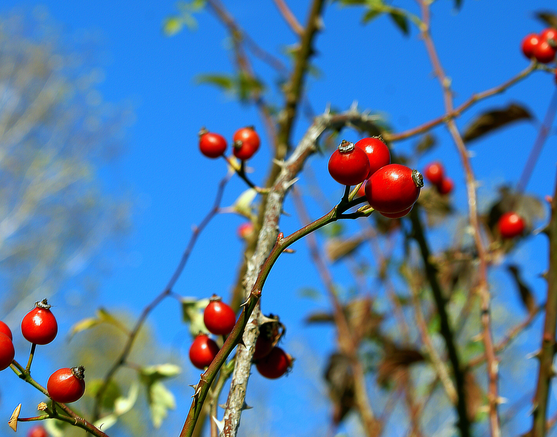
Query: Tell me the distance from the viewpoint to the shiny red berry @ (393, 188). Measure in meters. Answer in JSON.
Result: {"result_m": 0.220}
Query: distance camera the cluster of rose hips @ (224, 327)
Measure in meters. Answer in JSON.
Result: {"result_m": 0.262}
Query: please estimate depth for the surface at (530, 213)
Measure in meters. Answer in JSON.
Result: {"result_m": 0.550}
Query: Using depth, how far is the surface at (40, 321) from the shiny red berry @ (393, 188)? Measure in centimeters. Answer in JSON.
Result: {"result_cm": 11.6}
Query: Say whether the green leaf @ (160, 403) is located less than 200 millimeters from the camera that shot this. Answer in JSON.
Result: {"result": false}
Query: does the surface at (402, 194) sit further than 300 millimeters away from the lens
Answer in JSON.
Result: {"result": false}
